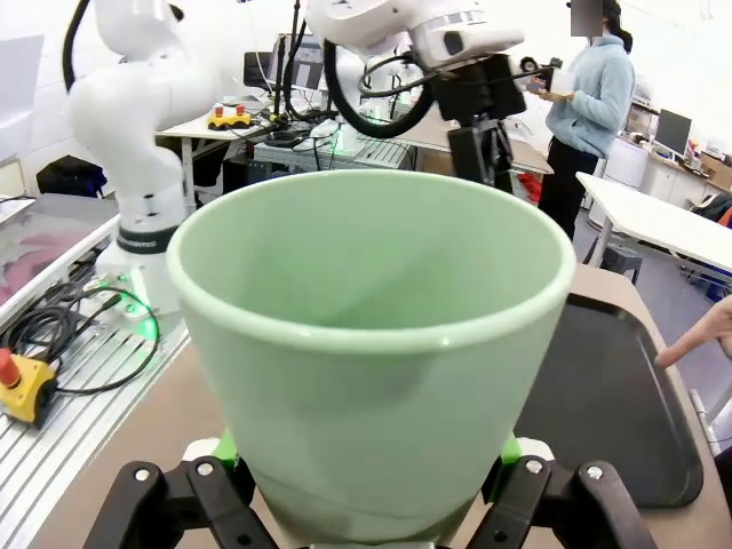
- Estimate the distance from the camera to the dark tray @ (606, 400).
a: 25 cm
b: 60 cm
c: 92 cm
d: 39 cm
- d: 39 cm
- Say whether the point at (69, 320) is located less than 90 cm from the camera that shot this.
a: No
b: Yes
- b: Yes
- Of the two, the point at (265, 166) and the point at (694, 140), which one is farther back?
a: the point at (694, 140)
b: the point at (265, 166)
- a: the point at (694, 140)
